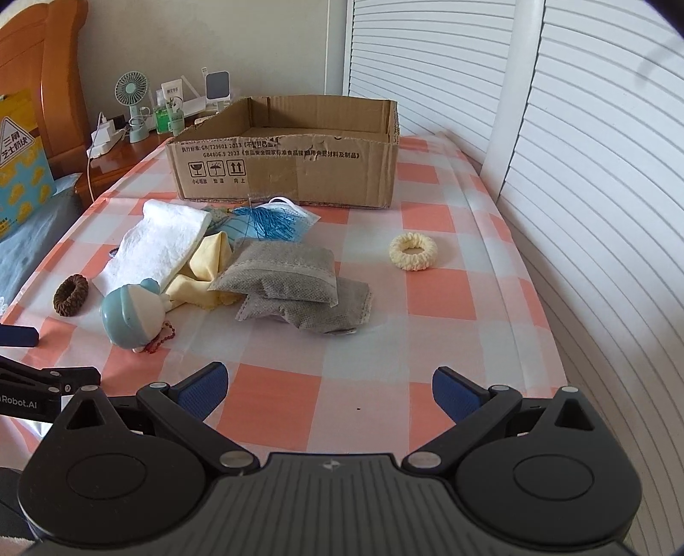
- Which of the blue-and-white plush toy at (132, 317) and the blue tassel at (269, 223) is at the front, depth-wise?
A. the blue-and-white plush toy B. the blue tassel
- A
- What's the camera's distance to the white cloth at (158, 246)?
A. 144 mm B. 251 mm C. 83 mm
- B
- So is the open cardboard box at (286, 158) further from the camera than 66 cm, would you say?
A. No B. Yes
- A
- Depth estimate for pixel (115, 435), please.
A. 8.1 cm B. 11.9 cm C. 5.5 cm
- C
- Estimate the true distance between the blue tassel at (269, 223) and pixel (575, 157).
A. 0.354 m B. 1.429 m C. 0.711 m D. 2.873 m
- A
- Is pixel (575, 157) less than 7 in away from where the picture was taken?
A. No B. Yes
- A
